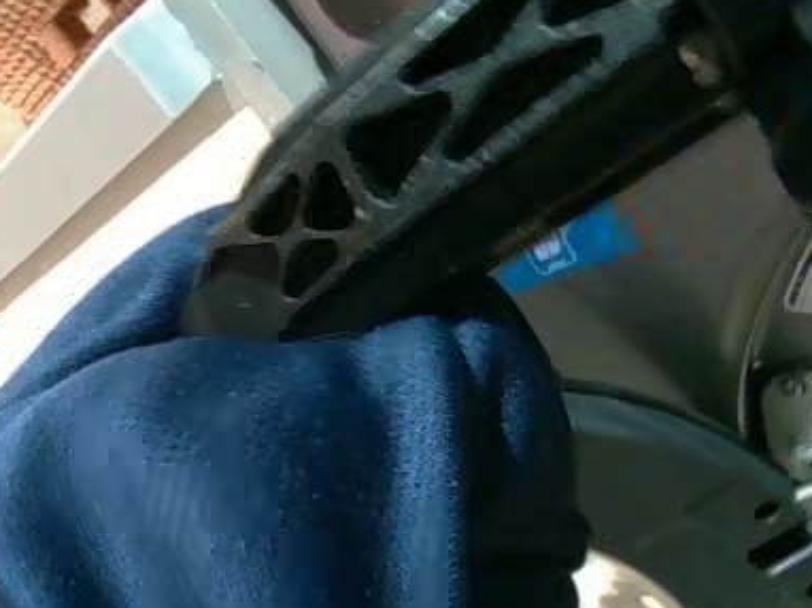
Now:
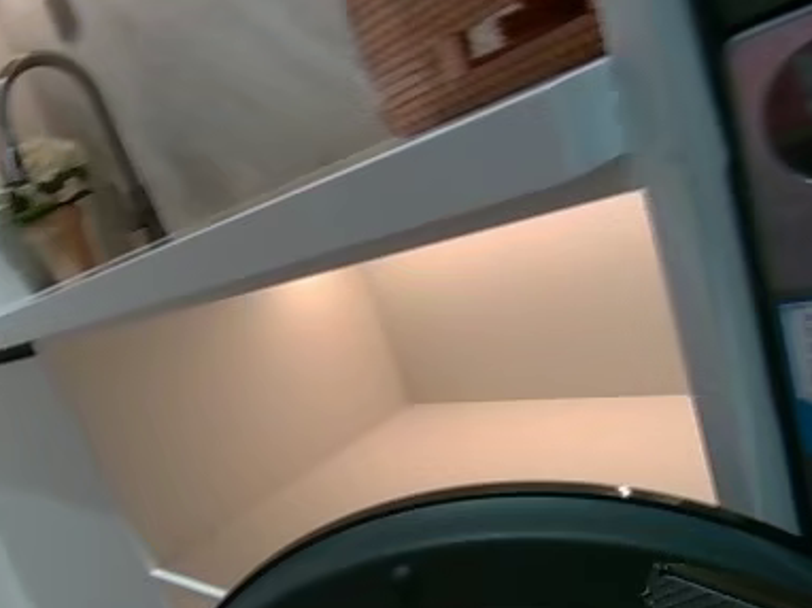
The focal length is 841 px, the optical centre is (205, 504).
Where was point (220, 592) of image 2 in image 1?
out of view
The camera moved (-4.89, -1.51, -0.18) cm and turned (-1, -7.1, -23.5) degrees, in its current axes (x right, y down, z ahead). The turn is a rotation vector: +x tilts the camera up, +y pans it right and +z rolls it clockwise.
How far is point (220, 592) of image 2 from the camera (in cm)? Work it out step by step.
In image 1: out of view, so can't triangulate
Estimated depth ≈ 91.6 cm
